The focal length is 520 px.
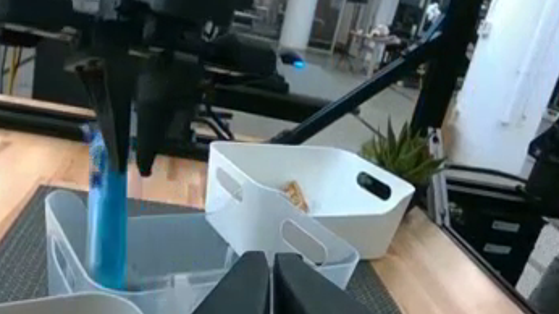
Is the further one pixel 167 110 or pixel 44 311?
pixel 167 110

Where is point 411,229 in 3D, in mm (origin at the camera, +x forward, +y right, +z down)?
(654, 158, 89)

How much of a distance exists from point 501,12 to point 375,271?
2905 millimetres

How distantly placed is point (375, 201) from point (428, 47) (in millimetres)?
254

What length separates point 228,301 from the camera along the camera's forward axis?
79 millimetres

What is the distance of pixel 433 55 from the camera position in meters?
0.752

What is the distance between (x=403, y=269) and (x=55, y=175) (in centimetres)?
39.9

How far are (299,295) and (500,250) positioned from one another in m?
0.890

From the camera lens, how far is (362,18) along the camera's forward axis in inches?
152.87

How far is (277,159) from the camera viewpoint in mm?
640

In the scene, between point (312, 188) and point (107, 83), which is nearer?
point (107, 83)

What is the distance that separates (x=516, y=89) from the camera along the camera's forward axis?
3085mm

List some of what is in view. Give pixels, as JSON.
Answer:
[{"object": "bright blue granola bar", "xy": [107, 217]}]

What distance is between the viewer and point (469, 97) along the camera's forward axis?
320.8 centimetres

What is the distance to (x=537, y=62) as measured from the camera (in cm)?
301.7

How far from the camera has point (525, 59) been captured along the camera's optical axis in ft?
9.969

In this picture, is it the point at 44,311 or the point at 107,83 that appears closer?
the point at 44,311

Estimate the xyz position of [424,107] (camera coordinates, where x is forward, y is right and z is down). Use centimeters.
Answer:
(78.2, 20.5, -7.0)
